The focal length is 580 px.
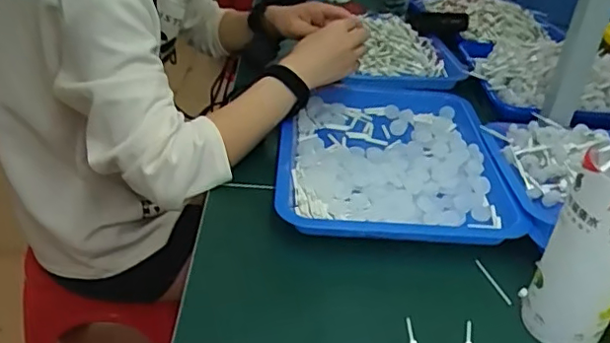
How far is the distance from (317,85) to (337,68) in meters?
0.039

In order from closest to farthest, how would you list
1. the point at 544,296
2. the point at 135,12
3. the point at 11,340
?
the point at 544,296, the point at 135,12, the point at 11,340

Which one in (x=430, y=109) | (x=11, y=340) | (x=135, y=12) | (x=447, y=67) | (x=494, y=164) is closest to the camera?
(x=135, y=12)

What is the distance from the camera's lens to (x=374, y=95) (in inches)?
32.96

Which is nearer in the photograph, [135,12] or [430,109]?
[135,12]

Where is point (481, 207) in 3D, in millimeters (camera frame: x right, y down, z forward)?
(198, 41, 655)

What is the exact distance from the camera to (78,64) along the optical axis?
2.068 feet

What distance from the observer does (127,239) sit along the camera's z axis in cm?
81.6

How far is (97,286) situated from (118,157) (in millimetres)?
348

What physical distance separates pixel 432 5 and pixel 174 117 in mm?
782

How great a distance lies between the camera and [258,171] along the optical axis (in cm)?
67.4

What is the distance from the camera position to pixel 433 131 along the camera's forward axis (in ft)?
2.608

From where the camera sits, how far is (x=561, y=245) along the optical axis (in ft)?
1.534

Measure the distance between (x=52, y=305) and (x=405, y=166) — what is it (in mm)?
684

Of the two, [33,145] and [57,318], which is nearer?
[33,145]

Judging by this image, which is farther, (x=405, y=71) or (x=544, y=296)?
(x=405, y=71)

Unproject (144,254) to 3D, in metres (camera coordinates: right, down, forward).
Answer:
(-0.229, 0.119, 0.829)

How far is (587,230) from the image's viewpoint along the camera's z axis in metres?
0.438

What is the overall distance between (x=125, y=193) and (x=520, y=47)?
641 mm

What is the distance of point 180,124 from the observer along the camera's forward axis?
623 millimetres

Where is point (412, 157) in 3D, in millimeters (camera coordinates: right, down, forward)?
(134, -18, 725)

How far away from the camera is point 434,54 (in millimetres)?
1006

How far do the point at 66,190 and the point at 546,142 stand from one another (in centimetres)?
61.8
